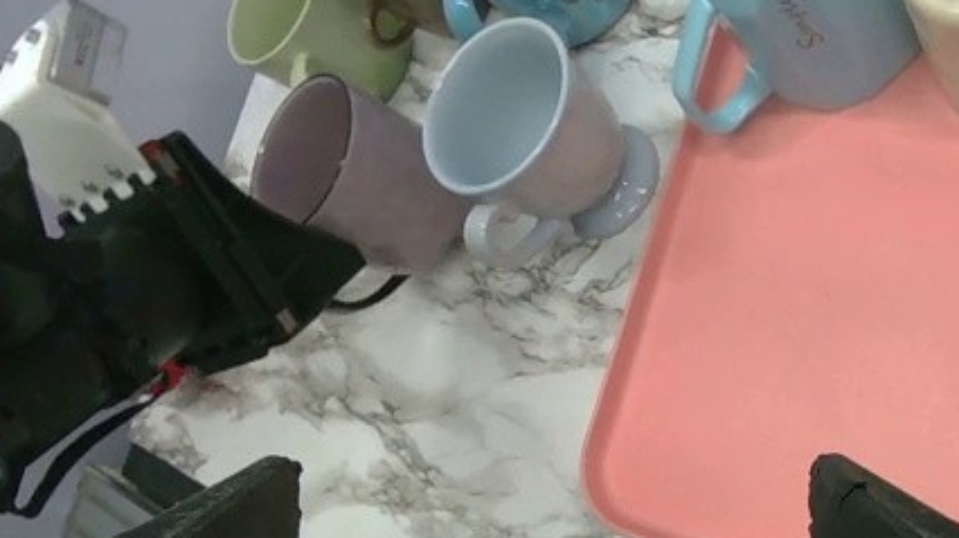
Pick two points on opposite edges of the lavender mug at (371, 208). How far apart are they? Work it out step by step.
Physical span ≈ 11.7 cm
Edge pixels: (286, 99), (420, 271)
Span in the image = √((420 − 286)² + (271 − 99)²) = 218 px
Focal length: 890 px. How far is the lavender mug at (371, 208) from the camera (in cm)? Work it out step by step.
Depth = focal length × physical span / span in the image = 890 × 11.7 / 218 = 47.8 cm
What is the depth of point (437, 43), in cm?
58.6
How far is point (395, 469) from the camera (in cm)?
52.1
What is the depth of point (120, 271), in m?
0.343
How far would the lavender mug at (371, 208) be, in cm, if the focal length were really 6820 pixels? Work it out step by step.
Depth = focal length × physical span / span in the image = 6820 × 11.7 / 218 = 366.0 cm
